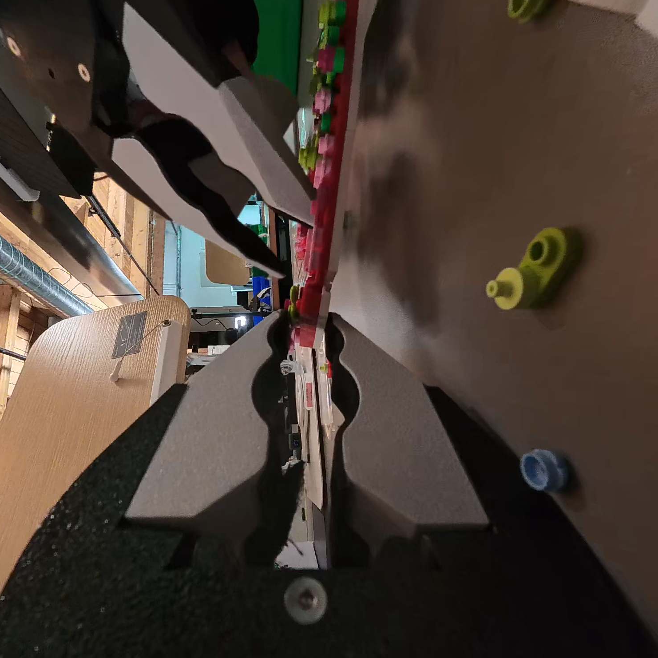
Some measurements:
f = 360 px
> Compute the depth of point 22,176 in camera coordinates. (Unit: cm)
48.9
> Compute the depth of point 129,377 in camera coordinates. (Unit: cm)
40.8
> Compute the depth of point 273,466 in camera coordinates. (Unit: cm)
7.1
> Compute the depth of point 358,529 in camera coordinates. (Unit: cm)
7.4
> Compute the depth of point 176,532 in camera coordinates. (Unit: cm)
5.8
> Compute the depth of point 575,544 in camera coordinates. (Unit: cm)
6.2
